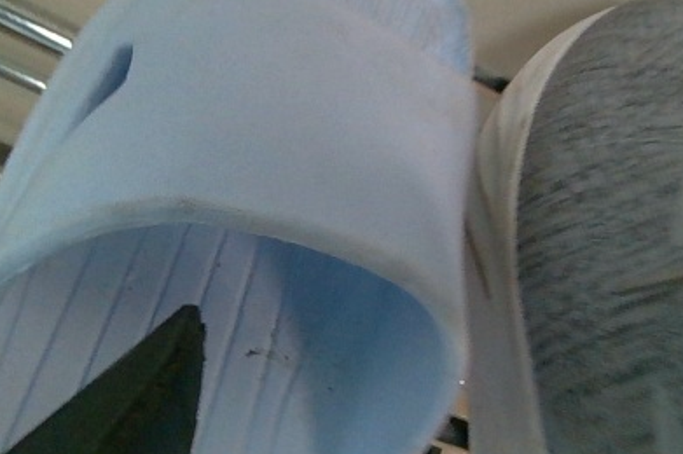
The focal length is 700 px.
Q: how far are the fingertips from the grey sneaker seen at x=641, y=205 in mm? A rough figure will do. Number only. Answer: 80
